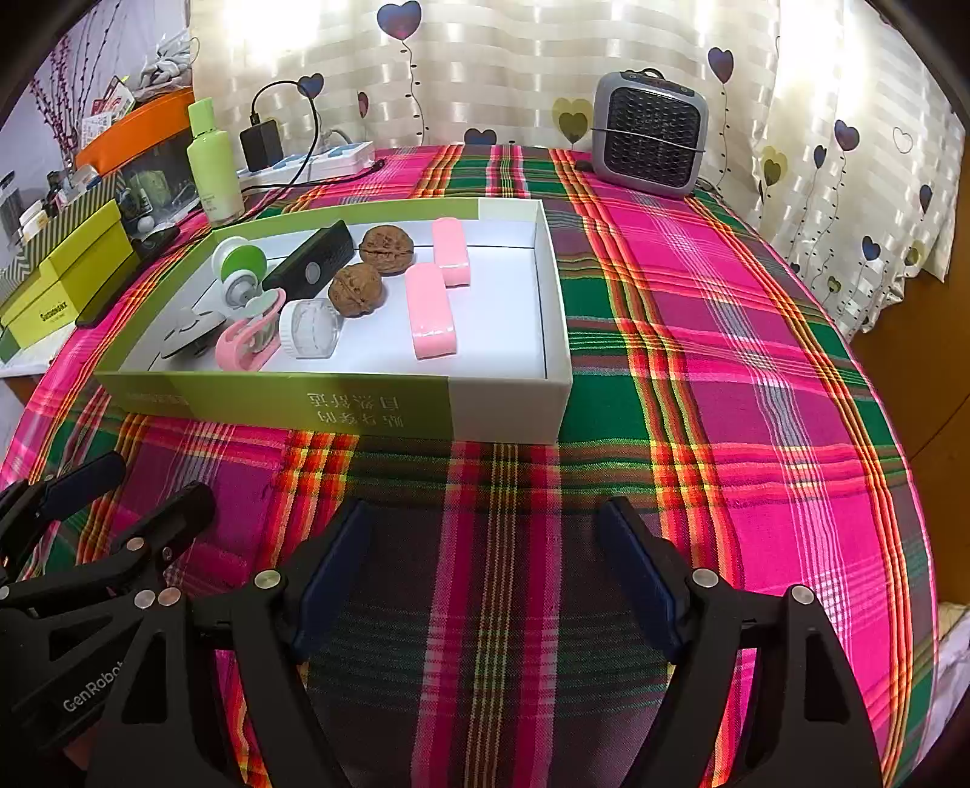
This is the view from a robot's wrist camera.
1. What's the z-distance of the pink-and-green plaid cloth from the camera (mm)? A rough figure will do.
About 92 millimetres
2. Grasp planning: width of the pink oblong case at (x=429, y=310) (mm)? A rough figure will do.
About 17 millimetres
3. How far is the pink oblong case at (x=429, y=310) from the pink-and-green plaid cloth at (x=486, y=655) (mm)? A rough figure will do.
About 128 millimetres
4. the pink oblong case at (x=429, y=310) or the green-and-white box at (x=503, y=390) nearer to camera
The green-and-white box
